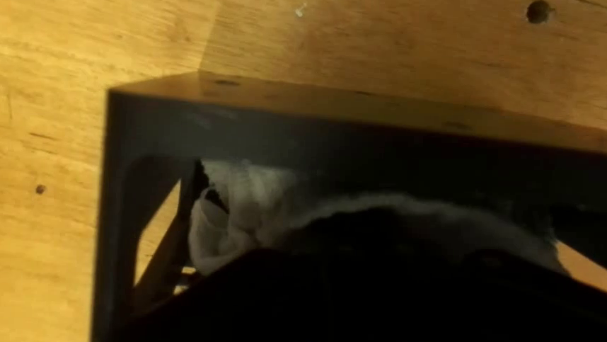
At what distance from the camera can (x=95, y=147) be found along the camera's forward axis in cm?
21.9

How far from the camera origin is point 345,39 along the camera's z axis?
217 millimetres

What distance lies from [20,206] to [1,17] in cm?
8.2

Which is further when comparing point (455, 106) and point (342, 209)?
point (455, 106)

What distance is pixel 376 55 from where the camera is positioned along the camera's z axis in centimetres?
22.0

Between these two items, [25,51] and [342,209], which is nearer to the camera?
[342,209]

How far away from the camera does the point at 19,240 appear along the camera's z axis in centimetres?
22.5

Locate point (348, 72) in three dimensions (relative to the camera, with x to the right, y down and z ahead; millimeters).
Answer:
(19, -41, 220)

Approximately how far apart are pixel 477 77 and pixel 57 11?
0.178 m

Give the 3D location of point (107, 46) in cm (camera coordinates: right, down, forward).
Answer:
(-8.3, -5.2, 21.0)

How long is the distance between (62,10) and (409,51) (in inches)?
5.74

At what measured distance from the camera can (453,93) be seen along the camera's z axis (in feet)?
0.740

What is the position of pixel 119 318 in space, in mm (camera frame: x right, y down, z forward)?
(-41, 33, 113)

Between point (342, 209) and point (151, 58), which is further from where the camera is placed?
point (151, 58)

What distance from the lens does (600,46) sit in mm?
226

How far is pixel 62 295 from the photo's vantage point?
232 mm

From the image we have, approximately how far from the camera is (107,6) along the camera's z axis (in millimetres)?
207

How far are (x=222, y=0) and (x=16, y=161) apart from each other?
11.4 centimetres

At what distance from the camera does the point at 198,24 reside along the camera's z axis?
211mm

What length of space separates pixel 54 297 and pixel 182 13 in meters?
0.142

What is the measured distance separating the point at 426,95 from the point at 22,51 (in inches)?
6.78
